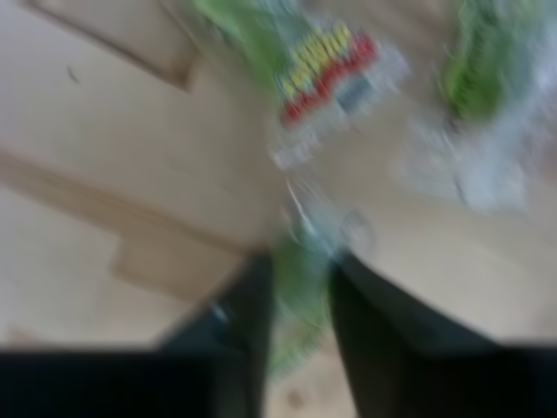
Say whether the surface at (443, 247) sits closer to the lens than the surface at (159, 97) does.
no
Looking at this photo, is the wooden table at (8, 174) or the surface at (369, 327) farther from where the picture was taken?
the wooden table at (8, 174)
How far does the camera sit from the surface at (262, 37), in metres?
0.086 meters
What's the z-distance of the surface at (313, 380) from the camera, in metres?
0.128 meters
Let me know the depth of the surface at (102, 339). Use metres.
0.116 meters
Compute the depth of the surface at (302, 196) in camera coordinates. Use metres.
0.104 meters
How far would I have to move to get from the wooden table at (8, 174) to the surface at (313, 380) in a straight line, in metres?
0.110 meters
